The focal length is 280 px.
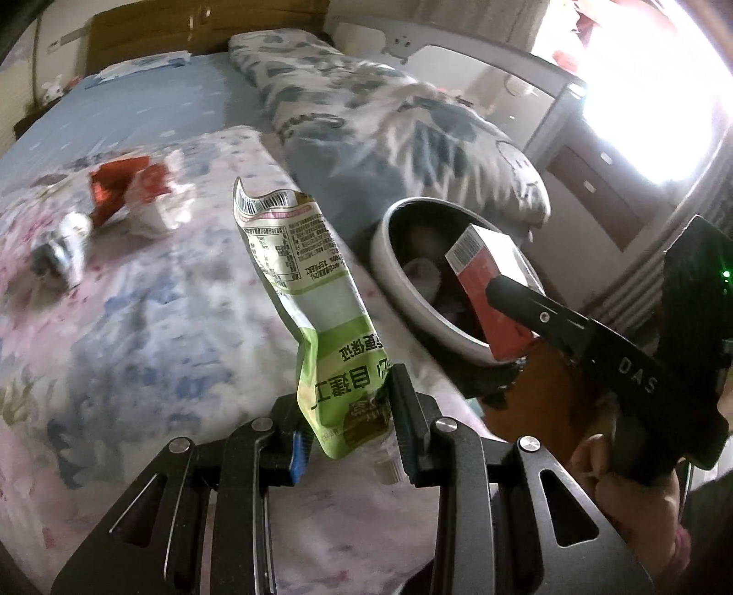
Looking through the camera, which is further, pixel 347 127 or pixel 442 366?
pixel 347 127

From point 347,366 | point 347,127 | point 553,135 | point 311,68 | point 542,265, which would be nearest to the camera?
point 347,366

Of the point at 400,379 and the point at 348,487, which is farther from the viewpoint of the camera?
the point at 348,487

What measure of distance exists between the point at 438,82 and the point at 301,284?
1226 mm

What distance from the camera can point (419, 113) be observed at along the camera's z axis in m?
0.455

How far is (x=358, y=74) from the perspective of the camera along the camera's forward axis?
2.427ft

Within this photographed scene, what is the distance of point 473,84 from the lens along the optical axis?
29.21 inches

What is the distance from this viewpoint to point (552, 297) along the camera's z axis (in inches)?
54.30

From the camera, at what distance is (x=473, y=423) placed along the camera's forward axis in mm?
174

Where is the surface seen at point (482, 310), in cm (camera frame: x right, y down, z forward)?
(8.0, 0.6, 16.2)

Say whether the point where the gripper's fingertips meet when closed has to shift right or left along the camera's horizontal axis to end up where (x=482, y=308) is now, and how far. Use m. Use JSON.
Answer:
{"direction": "right", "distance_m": 0.080}

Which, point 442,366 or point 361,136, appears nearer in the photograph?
point 442,366

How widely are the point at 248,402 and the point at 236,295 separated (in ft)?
0.251

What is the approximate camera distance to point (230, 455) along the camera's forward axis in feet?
0.198

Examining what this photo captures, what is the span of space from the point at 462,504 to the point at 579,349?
0.226 feet

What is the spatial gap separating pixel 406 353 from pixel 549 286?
1643 millimetres

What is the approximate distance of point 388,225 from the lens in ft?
0.811

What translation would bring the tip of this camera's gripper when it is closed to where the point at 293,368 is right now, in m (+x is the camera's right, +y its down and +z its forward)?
(-0.036, 0.007, 0.037)

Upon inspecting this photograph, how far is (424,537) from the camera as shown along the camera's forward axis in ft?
0.398

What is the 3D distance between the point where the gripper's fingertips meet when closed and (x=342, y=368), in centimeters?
3.5

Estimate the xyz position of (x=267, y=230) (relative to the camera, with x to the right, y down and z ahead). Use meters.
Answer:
(-0.035, -0.029, 0.110)

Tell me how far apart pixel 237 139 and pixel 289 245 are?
320mm

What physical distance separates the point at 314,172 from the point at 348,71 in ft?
2.718

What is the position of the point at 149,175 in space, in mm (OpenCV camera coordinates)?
(-159, -98, 162)

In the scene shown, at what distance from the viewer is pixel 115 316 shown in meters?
0.148

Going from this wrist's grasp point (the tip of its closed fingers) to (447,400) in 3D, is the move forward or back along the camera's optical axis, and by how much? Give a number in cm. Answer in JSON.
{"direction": "forward", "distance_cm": 4.9}

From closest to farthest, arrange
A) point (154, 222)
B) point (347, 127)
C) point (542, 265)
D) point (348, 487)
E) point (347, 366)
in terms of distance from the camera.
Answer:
point (347, 366)
point (348, 487)
point (154, 222)
point (347, 127)
point (542, 265)
